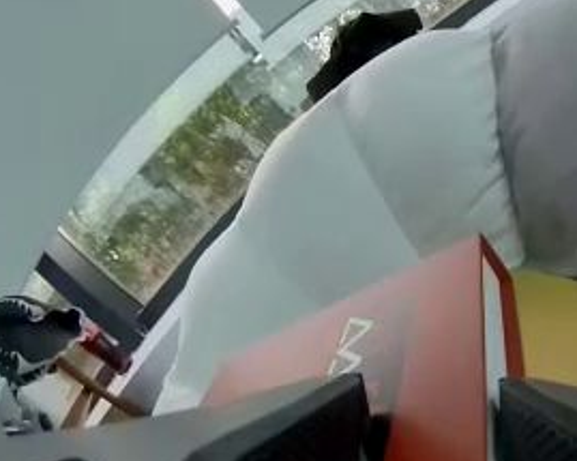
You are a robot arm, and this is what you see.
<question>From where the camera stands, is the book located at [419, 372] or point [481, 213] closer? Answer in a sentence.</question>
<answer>Checking the book located at [419, 372] against point [481, 213], the one with less depth is the book located at [419, 372].</answer>
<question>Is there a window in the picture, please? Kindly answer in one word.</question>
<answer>Yes</answer>
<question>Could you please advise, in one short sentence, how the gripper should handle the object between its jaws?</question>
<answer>Grip it firmly but gently across its thickness, so that its covers aren't dented.</answer>
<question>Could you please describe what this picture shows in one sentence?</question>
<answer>A tilted view from a gripper shows a red, book-like object between its dark jaws, with a large pale padded surface behind it, a window looking out on greenery, and a black-and-white shoe at the left.</answer>
